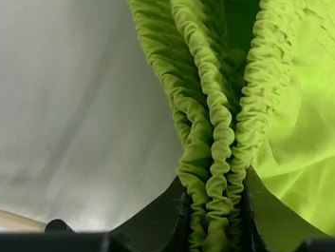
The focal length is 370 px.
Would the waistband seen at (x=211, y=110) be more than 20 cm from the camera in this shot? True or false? false
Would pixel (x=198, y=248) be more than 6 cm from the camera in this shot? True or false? true
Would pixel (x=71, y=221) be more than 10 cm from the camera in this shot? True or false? true
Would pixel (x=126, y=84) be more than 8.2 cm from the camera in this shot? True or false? true
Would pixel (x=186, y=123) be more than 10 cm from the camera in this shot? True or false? true
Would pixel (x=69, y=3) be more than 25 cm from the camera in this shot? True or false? false
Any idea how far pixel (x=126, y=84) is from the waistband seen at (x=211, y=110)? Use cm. In the real scene, pixel (x=126, y=84) and the waistband seen at (x=211, y=110) are separated by 10.0 cm, point to point.
